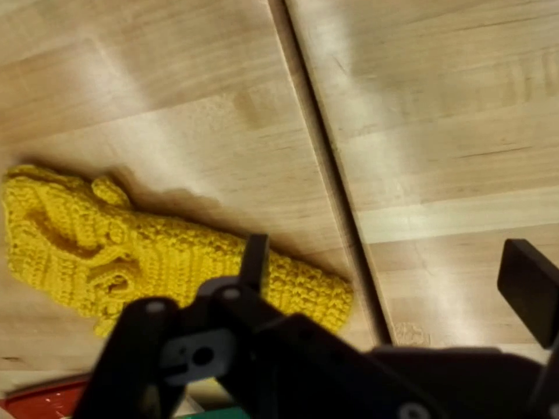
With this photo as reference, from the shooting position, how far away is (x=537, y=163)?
0.23 metres

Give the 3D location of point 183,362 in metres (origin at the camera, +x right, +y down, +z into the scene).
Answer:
(-0.025, 0.040, 0.114)

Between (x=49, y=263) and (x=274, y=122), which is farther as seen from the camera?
(x=49, y=263)

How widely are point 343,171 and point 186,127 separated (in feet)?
0.34

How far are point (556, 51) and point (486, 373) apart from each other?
182 millimetres

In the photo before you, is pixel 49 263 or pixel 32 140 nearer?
pixel 32 140

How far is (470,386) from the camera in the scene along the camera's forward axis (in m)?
0.08

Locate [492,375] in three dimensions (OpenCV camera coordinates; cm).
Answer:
(4.4, 3.5, 8.6)

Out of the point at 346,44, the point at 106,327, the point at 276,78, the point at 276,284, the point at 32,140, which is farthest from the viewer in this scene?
the point at 106,327

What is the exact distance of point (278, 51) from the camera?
0.780 ft

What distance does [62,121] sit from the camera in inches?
12.00

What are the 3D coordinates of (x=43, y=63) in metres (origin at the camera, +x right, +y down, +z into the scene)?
(-0.149, -0.093, 0.283)

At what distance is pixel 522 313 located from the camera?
141 millimetres

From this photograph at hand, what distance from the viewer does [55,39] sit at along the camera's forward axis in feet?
0.89

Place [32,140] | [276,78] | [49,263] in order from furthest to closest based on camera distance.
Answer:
[49,263]
[32,140]
[276,78]

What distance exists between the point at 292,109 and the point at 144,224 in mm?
134

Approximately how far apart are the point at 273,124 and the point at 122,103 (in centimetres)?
10.1

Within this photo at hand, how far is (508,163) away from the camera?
23.4 centimetres

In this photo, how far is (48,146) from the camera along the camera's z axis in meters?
0.32

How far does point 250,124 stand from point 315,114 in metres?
0.04

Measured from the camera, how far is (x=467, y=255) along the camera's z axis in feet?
0.90

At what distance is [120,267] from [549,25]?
31.6 cm

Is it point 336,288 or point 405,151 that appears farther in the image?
point 336,288
